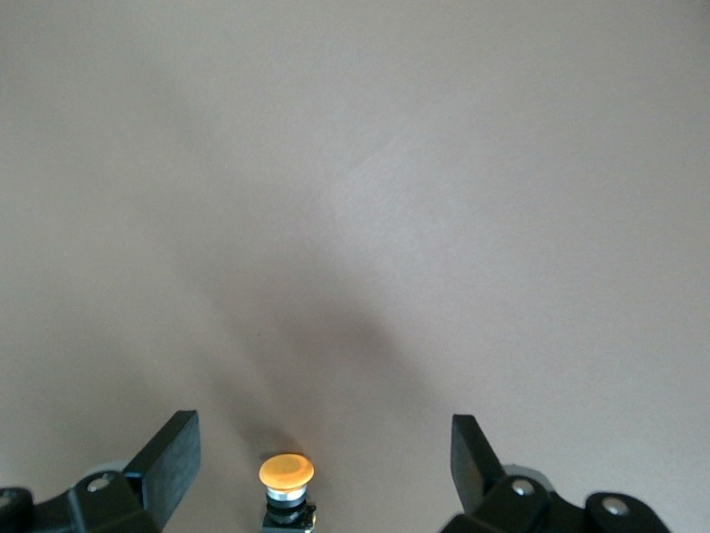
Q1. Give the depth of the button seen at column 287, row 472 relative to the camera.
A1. 30.0 cm

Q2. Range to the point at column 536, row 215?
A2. 31.1 cm

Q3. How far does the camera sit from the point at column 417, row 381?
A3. 31.9 cm

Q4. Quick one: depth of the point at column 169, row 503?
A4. 12.6 cm

